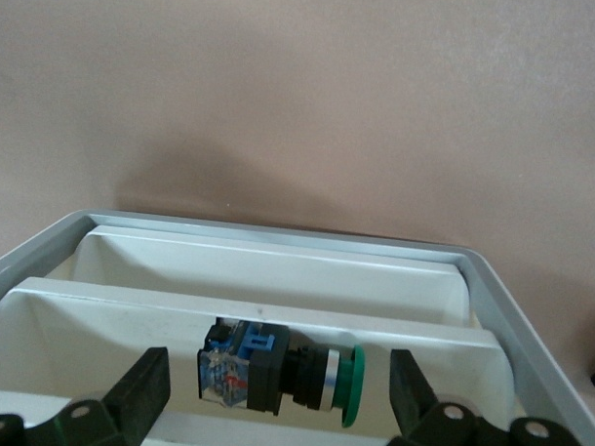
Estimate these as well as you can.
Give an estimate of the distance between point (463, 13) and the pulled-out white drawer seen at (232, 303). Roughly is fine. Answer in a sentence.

The actual distance between point (463, 13) and the pulled-out white drawer seen at (232, 303) is close to 19 cm.

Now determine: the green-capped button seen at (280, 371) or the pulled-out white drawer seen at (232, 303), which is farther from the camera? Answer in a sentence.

Comparing the pulled-out white drawer seen at (232, 303) and the green-capped button seen at (280, 371), the more distant object is the pulled-out white drawer.

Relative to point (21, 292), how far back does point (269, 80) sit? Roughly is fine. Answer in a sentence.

Along the optical axis, point (269, 80) is offset behind point (21, 292) by 3 cm.

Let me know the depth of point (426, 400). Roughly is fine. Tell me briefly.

The depth of point (426, 400) is 11 cm.

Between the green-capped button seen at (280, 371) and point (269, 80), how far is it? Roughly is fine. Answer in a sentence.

The 3D distance between point (269, 80) and the green-capped button seen at (280, 371) comes to 16 cm.

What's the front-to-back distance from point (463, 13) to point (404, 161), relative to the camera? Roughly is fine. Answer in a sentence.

The camera's distance to point (404, 161) is greater than its distance to point (463, 13) by 4 cm.

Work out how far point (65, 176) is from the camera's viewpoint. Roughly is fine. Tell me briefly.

The depth of point (65, 176) is 27 cm.

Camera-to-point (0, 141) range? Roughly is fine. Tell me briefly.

Looking through the camera, point (0, 141) is about 27 cm away.

